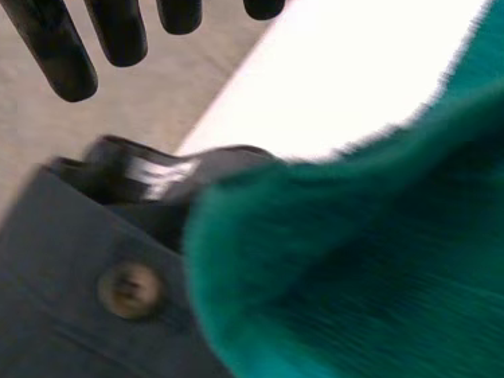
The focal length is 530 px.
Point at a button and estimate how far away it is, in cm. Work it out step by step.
Location: (129, 288)
Opposite edges: (97, 291), (163, 291)
Size in pixels = 163 - 97 = 66 px
Real size ≈ 2.1 cm
Distance from the camera = focal length · real size / size in pixels = 530 · 2.1 / 66 = 16.9 cm
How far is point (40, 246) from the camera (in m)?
0.178
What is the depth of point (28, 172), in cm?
57.6
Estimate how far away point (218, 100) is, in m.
0.624
